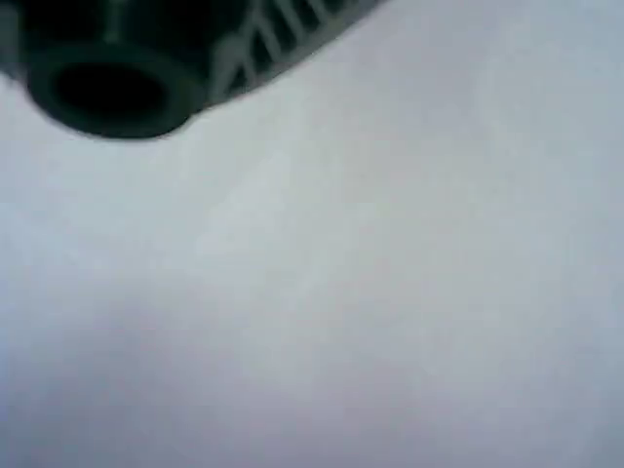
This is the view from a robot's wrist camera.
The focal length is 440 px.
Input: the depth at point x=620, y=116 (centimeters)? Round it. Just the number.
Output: 17
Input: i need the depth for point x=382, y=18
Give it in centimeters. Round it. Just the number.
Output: 15
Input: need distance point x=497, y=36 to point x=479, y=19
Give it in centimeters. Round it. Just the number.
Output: 1
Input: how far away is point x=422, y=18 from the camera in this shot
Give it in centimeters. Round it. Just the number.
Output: 15
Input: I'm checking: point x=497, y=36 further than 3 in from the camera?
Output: yes
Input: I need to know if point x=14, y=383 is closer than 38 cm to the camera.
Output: yes
